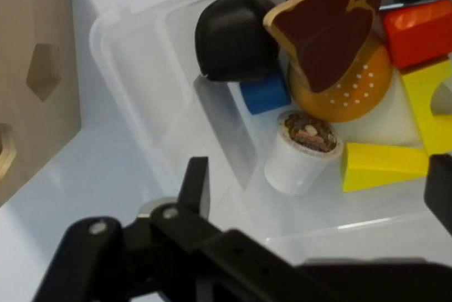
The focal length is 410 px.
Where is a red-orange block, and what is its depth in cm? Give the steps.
Position in the image: (424, 34)
Edges: (418, 5), (430, 61)
Span in pixels = sqrt((430 - 418)^2 + (61 - 5)^2) = 57 px
Physical span ≈ 3.5 cm
Depth = focal length * physical span / span in pixels = 410 * 3.5 / 57 = 25.2 cm
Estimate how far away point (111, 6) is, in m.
0.299
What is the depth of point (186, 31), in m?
0.298
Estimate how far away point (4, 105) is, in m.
0.250
